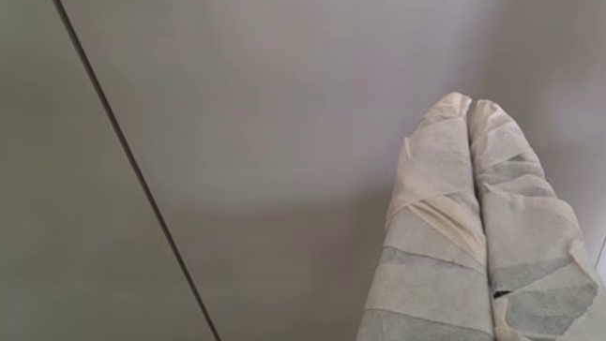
Comparing how far point (23, 305) and point (375, 49) are from the camera, the farther is point (23, 305).
Point (302, 87) lies at a distance from point (381, 185) of about 15 cm.
From the viewpoint of this photo, point (381, 185) is 58 cm away.
By my estimate, point (443, 18) is 45 cm from the camera.
Looking at point (225, 203) and point (302, 87), the camera sits closer to point (302, 87).
The range from the camera to point (90, 32) is 43 cm.
Point (23, 305) lies at a distance from point (443, 18) of about 47 cm.
